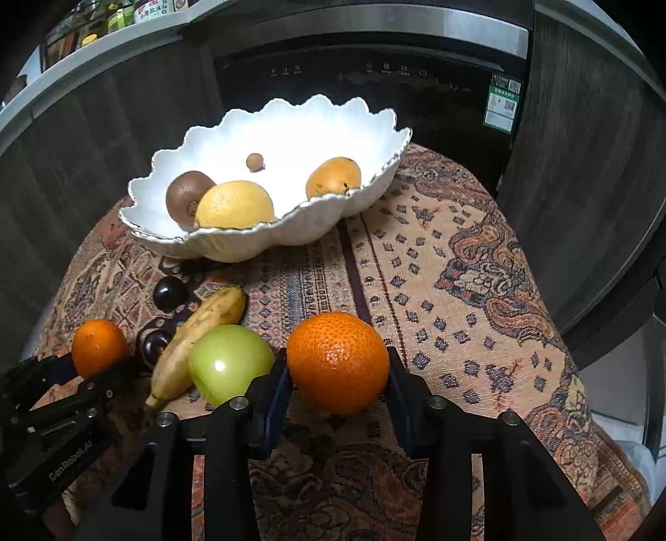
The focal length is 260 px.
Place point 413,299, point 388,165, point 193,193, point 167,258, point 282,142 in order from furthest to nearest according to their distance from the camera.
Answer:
point 282,142 → point 167,258 → point 193,193 → point 413,299 → point 388,165

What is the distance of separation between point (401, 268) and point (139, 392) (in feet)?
0.716

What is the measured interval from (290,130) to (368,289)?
0.830 ft

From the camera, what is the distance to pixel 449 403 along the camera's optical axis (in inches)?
2.90

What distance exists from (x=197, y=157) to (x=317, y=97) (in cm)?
17.6

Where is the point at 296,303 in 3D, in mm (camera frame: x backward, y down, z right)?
(-175, 11, -28)

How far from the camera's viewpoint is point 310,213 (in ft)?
0.449

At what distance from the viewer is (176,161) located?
0.801ft

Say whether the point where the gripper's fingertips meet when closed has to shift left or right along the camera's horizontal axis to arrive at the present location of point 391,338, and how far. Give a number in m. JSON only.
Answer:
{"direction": "right", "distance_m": 0.032}

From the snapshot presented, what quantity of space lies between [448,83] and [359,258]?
30.5 cm

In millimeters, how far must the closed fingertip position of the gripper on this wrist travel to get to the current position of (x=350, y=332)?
39

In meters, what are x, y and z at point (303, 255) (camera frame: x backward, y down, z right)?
(-0.200, -0.024, -0.026)

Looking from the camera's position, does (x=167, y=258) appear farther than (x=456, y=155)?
No

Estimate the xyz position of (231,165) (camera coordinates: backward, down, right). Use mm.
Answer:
(-286, -157, -136)

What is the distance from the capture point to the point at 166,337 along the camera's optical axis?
14.5cm

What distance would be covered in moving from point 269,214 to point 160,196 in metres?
0.154

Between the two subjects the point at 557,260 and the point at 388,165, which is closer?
the point at 388,165

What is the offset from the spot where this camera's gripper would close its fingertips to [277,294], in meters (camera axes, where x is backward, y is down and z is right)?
(-0.051, -0.031, -0.044)

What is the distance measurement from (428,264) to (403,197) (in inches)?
3.43

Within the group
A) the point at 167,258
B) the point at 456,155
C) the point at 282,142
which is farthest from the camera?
the point at 456,155

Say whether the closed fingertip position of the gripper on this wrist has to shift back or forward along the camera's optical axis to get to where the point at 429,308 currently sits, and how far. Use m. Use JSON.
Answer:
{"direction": "forward", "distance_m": 0.033}

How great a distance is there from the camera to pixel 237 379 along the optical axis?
0.353 feet

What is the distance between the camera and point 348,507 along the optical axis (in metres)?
0.096

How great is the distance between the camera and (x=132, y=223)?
0.158 metres

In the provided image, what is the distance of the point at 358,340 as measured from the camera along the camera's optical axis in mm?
94

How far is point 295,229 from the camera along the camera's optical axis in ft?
0.481

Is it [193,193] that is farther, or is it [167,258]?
[167,258]
